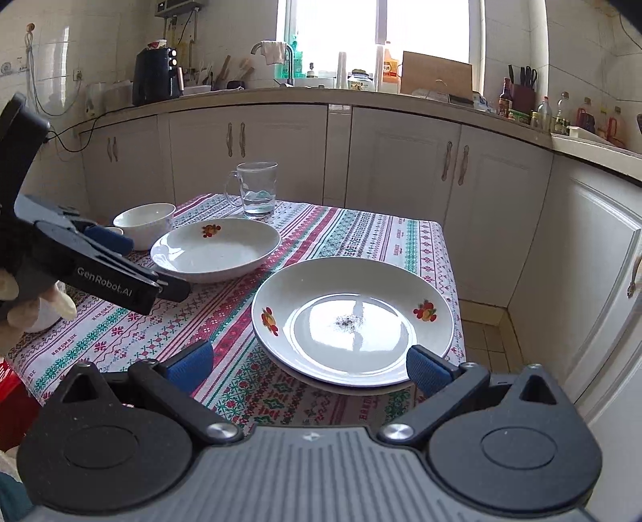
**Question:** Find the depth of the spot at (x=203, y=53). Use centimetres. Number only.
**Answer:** 134.9

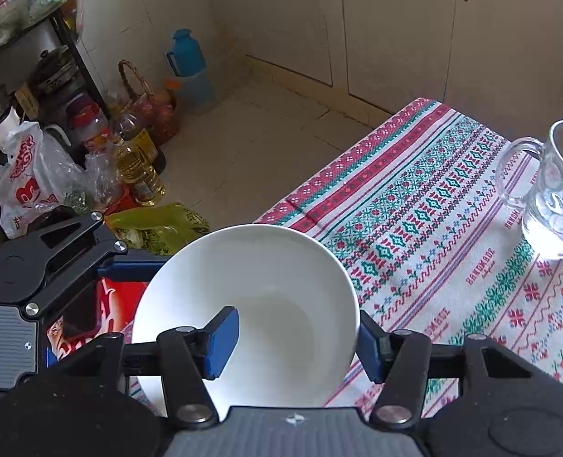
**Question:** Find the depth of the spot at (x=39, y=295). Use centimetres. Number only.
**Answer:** 13.1

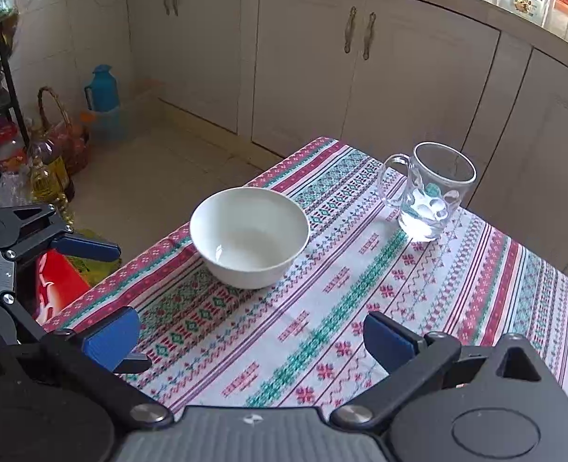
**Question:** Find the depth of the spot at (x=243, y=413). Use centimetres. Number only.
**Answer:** 5.5

